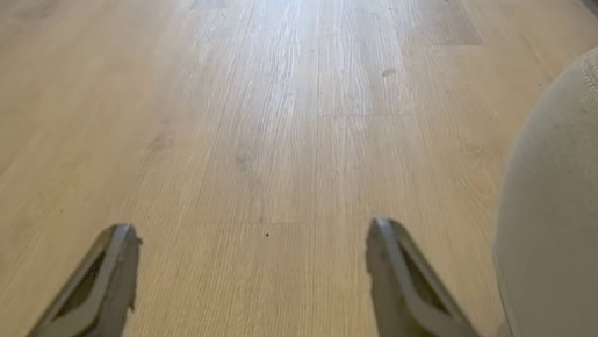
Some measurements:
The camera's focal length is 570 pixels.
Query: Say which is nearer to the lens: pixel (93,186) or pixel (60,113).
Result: pixel (93,186)
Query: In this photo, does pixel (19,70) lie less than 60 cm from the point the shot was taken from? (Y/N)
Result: N
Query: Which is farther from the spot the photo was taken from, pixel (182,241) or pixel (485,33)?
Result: pixel (485,33)
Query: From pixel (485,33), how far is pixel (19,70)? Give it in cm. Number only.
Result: 112.4
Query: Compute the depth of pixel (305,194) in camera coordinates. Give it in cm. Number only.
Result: 91.3
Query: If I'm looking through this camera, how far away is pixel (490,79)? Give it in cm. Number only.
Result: 118.8
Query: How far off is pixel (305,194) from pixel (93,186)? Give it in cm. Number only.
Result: 36.0
